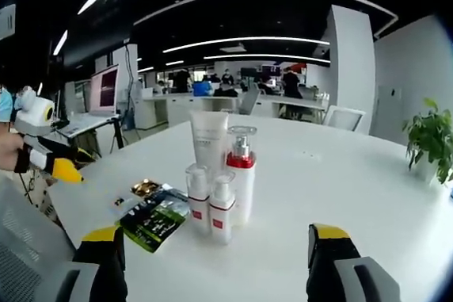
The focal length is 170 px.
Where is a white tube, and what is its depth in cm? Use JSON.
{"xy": [207, 124], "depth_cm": 23.5}
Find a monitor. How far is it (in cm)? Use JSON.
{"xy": [104, 82], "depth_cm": 64.9}
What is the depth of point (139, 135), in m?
3.269
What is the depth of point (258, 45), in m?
4.737
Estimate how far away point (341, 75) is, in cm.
181.9
